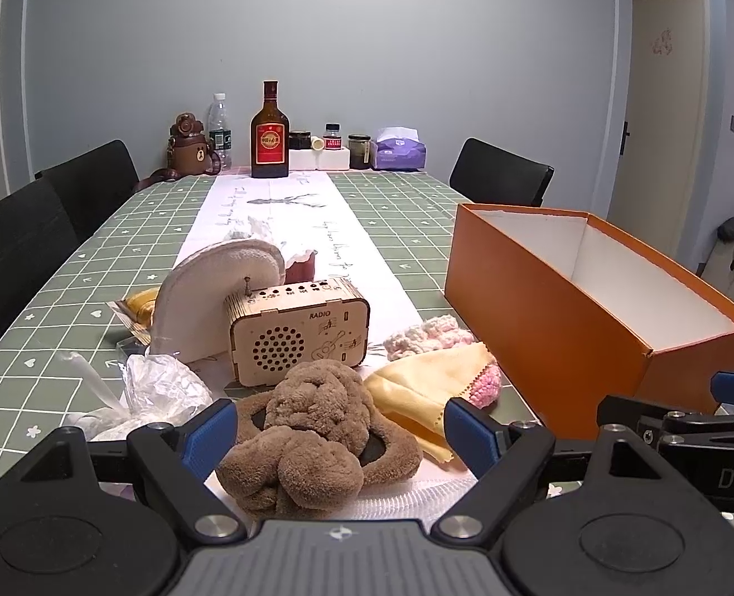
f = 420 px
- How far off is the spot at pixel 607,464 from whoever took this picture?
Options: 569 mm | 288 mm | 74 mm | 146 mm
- 74 mm
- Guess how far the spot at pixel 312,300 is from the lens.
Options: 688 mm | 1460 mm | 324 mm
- 324 mm
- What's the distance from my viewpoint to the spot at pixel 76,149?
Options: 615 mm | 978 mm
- 978 mm
